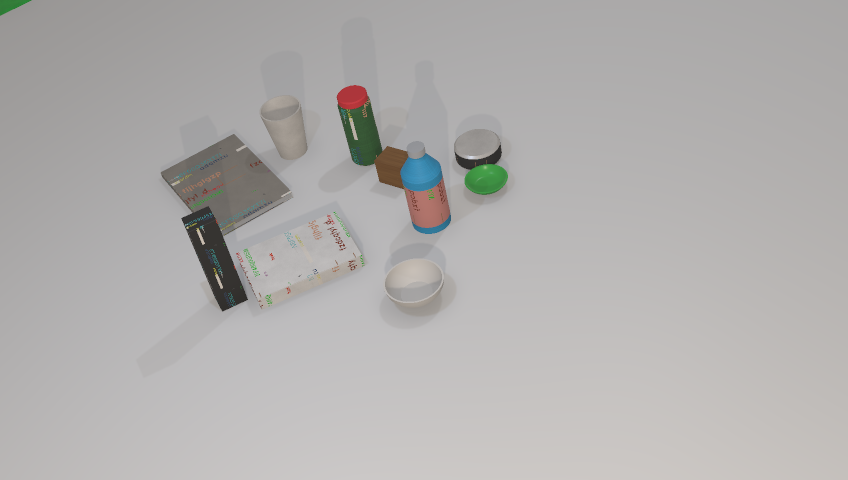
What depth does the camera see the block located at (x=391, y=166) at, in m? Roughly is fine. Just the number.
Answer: 2.1
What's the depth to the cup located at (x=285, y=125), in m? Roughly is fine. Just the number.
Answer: 2.2
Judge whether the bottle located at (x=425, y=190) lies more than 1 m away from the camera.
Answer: yes
